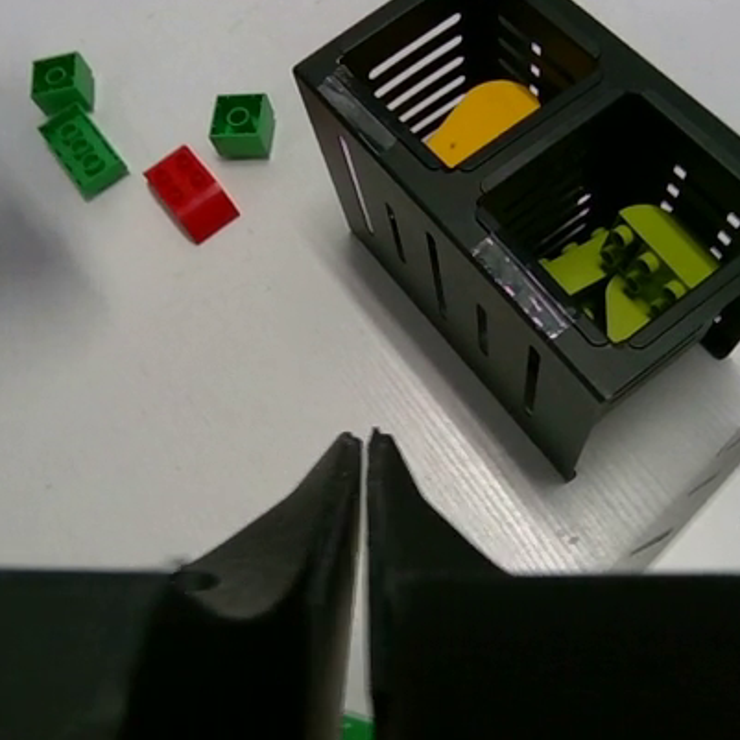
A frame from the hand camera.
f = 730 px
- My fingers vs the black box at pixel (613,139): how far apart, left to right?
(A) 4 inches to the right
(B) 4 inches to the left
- A
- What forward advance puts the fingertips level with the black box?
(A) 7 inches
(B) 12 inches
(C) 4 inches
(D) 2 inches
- A
